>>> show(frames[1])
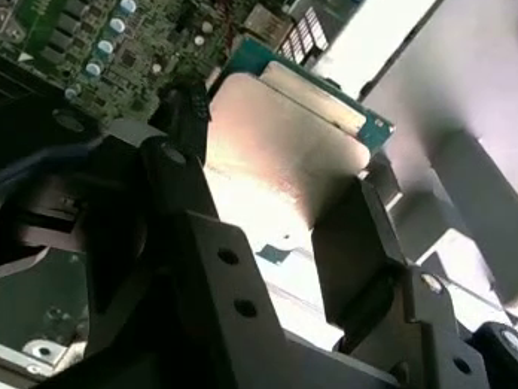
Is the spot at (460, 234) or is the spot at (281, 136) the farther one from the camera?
Checking the spot at (460, 234) against the spot at (281, 136), the farther from the camera turns out to be the spot at (460, 234).
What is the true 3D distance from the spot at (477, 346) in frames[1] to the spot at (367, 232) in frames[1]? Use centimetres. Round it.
The Euclidean distance from the spot at (477, 346) in frames[1] to the spot at (367, 232) in frames[1] measures 4 cm.
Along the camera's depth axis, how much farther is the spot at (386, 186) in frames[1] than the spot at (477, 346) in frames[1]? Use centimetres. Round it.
The range offset of the spot at (386, 186) in frames[1] beyond the spot at (477, 346) in frames[1] is 24 cm.
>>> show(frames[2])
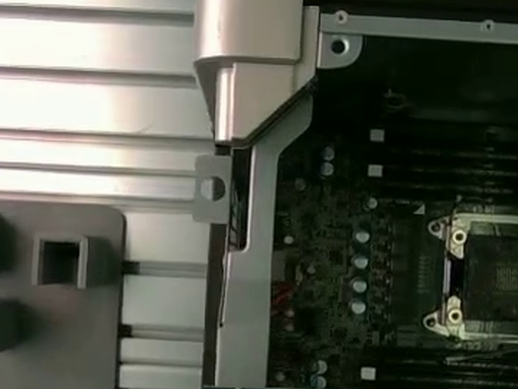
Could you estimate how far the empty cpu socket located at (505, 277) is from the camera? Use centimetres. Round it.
Looking through the camera, the empty cpu socket located at (505, 277) is about 34 cm away.
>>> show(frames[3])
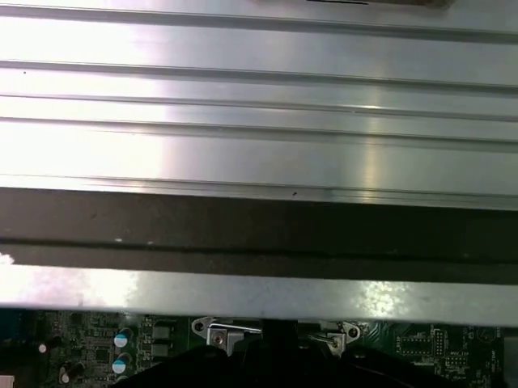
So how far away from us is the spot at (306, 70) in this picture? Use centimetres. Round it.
The spot at (306, 70) is at a depth of 23 cm.
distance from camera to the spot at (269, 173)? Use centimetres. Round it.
The distance between the camera and the spot at (269, 173) comes out to 23 cm.
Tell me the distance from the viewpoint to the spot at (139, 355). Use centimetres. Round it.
The z-distance from the camera to the spot at (139, 355) is 20 cm.
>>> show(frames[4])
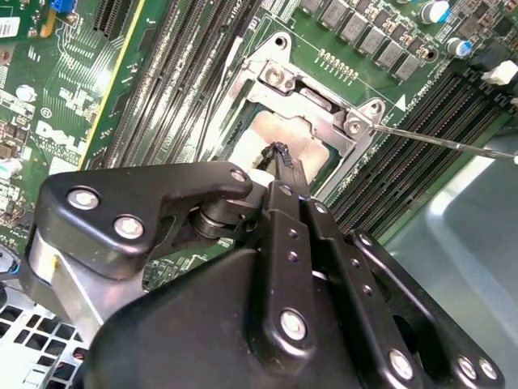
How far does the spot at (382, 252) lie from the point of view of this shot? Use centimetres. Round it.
Looking through the camera, the spot at (382, 252) is about 12 cm away.
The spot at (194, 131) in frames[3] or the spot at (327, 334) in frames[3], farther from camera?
Between the spot at (194, 131) in frames[3] and the spot at (327, 334) in frames[3], the more distant from the lens is the spot at (194, 131) in frames[3].
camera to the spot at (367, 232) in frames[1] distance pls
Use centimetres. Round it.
In camera coordinates, the spot at (367, 232) in frames[1] has a depth of 14 cm.
